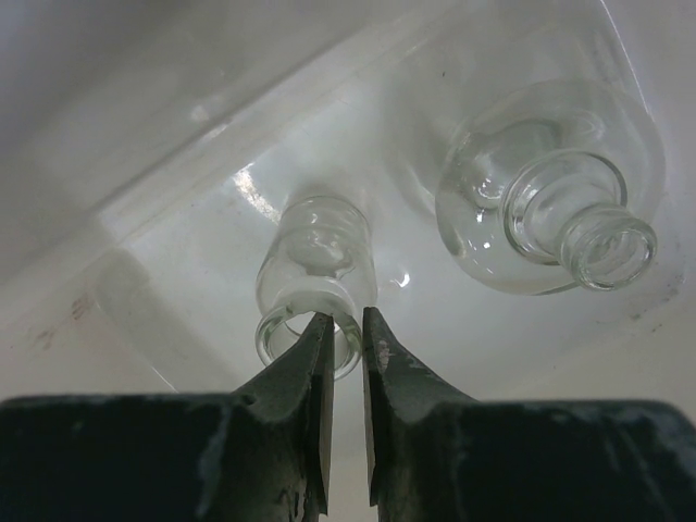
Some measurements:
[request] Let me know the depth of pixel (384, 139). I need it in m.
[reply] 0.184 m, roughly.
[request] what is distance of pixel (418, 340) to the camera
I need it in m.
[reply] Close to 0.231 m.
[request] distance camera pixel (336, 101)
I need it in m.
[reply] Pixel (336, 101) sits about 0.178 m away.
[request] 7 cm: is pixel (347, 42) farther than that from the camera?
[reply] yep
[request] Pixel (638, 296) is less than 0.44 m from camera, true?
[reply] yep
